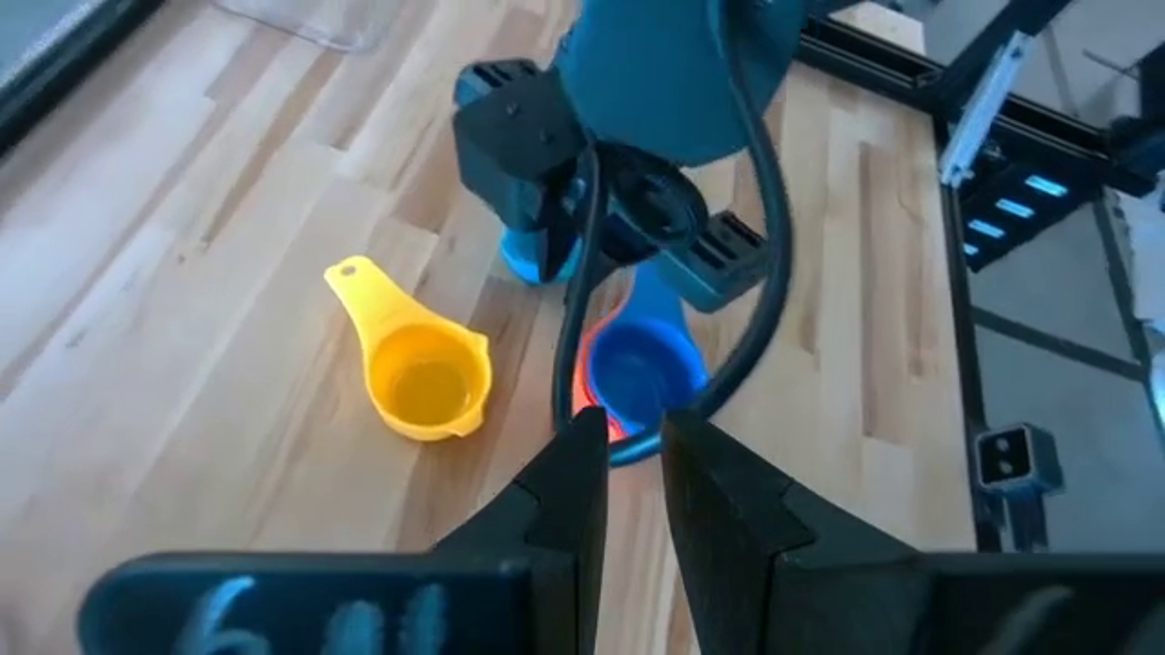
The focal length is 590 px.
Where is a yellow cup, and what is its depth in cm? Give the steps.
Pixel: (426, 357)
Endpoints: (365, 362), (462, 326)
Apparent size = √((462 − 365)² + (362 − 326)²) = 103 px
Actual size ≈ 6.1 cm
Distance from the camera = focal length × actual size / apparent size = 590 × 6.1 / 103 = 34.9 cm
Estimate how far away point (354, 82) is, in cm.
48.6
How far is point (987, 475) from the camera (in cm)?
44.8
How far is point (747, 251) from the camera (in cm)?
25.4
